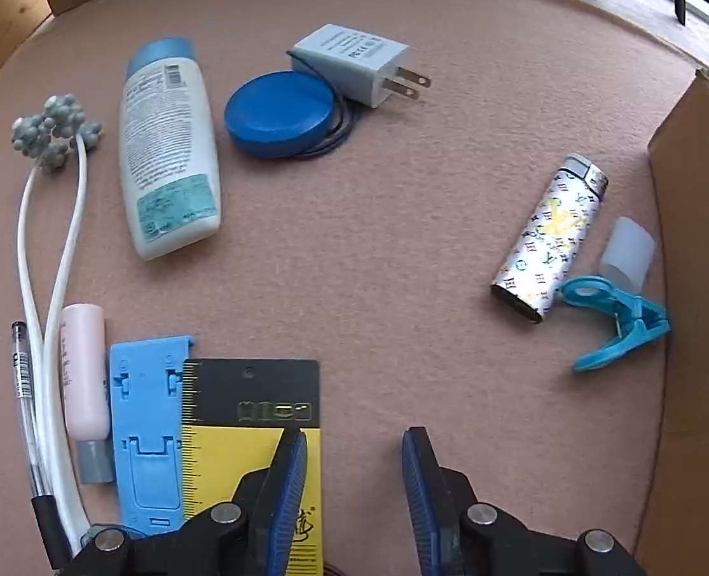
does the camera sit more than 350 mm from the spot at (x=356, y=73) no
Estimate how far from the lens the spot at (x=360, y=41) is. The spot at (x=360, y=41) sits about 17.8 cm away.
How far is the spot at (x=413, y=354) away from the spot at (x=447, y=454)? 4.0 cm or so.
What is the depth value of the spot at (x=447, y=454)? I'd say 13.1 cm.
